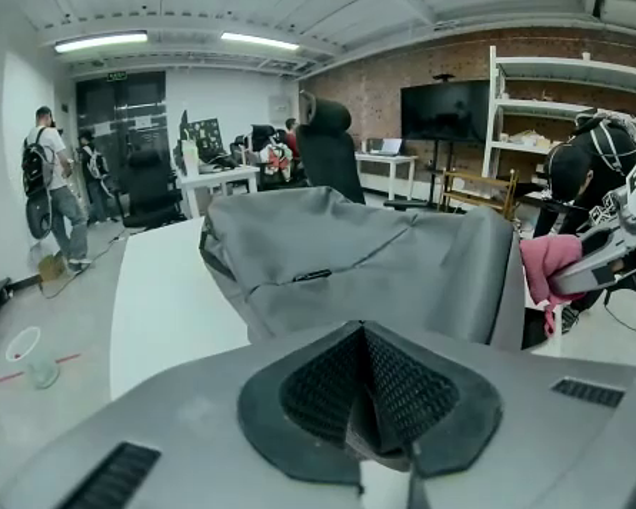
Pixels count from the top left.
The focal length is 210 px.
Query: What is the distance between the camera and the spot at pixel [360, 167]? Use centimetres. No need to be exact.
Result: Around 381 centimetres.
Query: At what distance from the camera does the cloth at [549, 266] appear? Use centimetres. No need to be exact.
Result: Roughly 16 centimetres.
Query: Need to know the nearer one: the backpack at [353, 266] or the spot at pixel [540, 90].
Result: Pretty sure it's the backpack at [353, 266].
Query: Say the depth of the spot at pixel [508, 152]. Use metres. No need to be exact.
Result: About 1.77 metres.
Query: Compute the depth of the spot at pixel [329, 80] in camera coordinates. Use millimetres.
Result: That's 3696 millimetres.
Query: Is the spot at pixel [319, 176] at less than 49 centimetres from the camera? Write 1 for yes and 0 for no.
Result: 0
